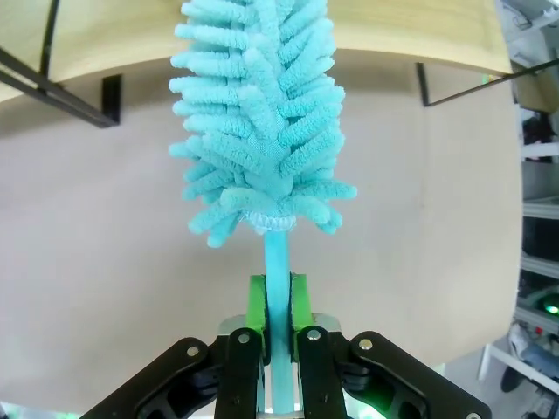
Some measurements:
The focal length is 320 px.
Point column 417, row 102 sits 35.8 cm from the camera.
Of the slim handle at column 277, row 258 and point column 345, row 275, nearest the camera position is the slim handle at column 277, row 258.
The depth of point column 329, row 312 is 37.0 cm.
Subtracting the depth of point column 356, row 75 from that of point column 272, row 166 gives -22.0 cm.
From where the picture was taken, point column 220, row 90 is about 11.2 cm away.
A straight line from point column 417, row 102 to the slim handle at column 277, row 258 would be 33.3 cm long.
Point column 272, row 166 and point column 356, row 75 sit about 28.3 cm from each other.
